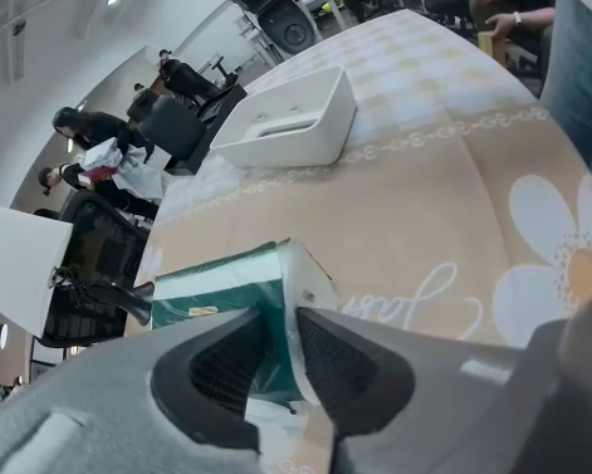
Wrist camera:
> The tan runner @ x=438, y=214 — depth?
Roughly 13.5 cm from the viewpoint.
> Find out if the spot at pixel x=346, y=179 is farther than 40 cm from the camera
no
> Let me check the distance from the spot at pixel x=317, y=194 to the tan runner @ x=438, y=214.
My estimate is 12.0 cm.
> Which one is farther, camera-wise: the spot at pixel x=282, y=121 or the spot at pixel x=321, y=187?
The spot at pixel x=282, y=121 is farther.
> How far is the spot at pixel x=317, y=165 located from the spot at pixel x=371, y=81?
Around 17.2 cm.
> Tell me how far into the scene the spot at pixel x=317, y=194 sits, measured from the camera.
Looks like 20.7 cm.
> Find the distance between the spot at pixel x=371, y=81 and the camera.
The camera is 22.4 cm from the spot at pixel x=371, y=81.
> Is the spot at pixel x=426, y=128 more than 24 cm from where the picture was taken?
no
